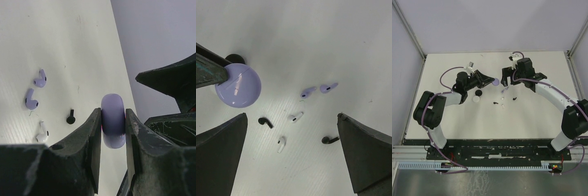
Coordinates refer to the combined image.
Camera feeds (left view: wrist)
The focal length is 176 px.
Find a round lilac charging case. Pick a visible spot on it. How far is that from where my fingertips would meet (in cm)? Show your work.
Where the fingertips would meet: at (113, 111), depth ≈ 14.9 cm
Round lilac charging case: at (113, 133), depth ≈ 14.2 cm
Ahead = object depth - fingertip depth = 14.2 - 14.9 = -0.7 cm
Right of the fingertips ≈ 0.0 cm
Down from the fingertips ≈ 1.7 cm
Straight-line distance = √(ahead² + right² + down²) = √((-0.7)² + 0.0² + 1.7²) = 1.8 cm
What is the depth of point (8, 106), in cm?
22.5
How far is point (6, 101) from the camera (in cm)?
22.3
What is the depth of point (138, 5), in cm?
69.7
